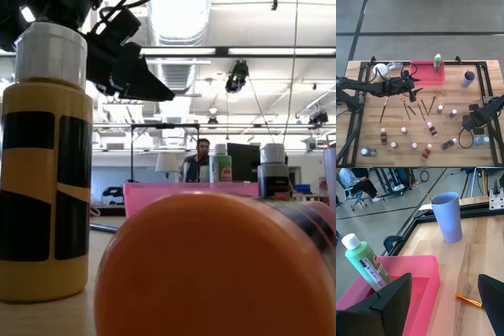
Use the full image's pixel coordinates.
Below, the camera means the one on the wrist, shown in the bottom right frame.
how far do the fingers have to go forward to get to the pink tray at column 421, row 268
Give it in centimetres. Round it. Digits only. 24
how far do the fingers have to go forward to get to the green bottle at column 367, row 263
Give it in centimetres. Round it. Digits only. 19
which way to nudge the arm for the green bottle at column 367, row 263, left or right left
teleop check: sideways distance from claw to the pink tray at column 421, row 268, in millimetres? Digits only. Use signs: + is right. -35
